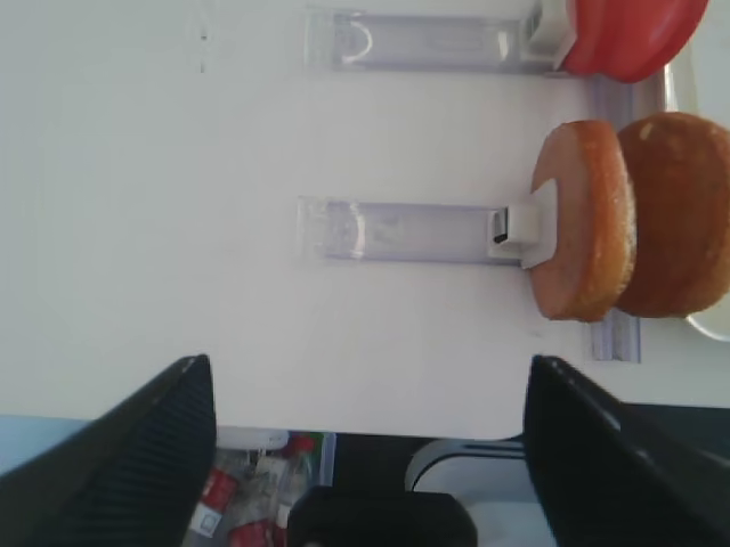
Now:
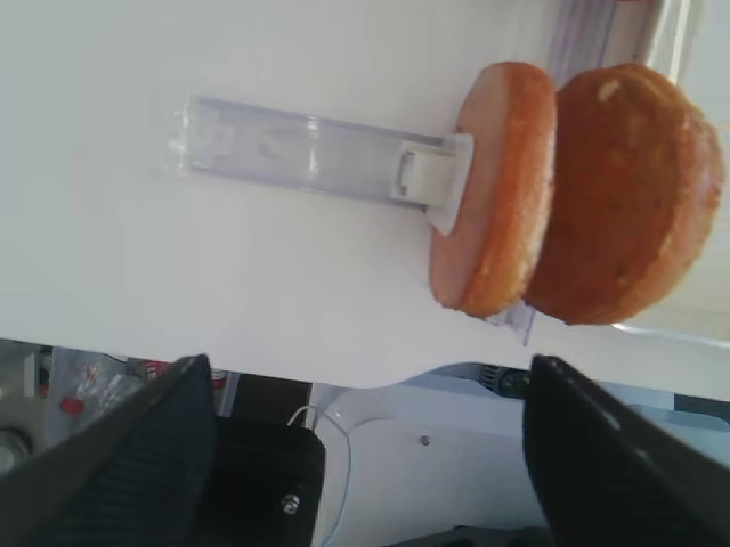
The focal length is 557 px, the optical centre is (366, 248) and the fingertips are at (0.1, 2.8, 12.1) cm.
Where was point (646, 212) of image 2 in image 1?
[707, 195]
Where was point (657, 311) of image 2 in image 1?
out of view
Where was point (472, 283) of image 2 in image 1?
[589, 268]
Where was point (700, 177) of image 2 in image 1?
out of view
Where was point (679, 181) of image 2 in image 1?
[724, 165]
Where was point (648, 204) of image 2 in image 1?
[707, 190]
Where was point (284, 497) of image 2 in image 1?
out of view
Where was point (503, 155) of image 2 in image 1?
[587, 167]
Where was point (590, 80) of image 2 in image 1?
[630, 130]
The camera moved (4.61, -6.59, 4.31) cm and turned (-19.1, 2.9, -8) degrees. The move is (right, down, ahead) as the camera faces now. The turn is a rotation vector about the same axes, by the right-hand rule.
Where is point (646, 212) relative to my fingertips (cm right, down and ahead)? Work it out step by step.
In image 1: (707, 195)
Lens distortion: small
With the camera's turn undone = (707, 195) rotated by (19.1, -2.9, 8) degrees = (711, 50)
Parallax in y = 50 - 212 = -162 px
Pixels from centre = 50 - 248 = -198 px
Depth = (focal length × move down - pixels from centre × move ahead) / parallax = (557 × (-6.59) - (-198) × 4.31) / (-162) = (-3670.63 - (-853.38)) / (-162) = -2817.25 / (-162) = 17.4 cm
Right of the camera = (x - centre x) × depth / focal length = (646 - 366) × 17.4 / 557 = 8.7 cm
Down from the camera = (y - centre y) × depth / focal length = (212 - 248) × 17.4 / 557 = -1.1 cm
Offset = (right, down, depth) - fingertips = (8.7, -1.1, 17.4) - (0.1, 2.8, 12.1) = (8.6, -3.9, 5.3) cm
Between the fingers? no
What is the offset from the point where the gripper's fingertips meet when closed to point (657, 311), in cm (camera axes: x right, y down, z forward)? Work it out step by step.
In image 1: out of view, so can't triangulate
Depth by eye ≈ 27.5 cm
Right of the camera ≈ 14.2 cm
Down from the camera ≈ 3.1 cm
Offset = (right, down, depth) - fingertips = (14.2, 3.1, 27.5) - (0.1, 2.8, 12.1) = (14.1, 0.3, 15.4) cm
Between the fingers? no
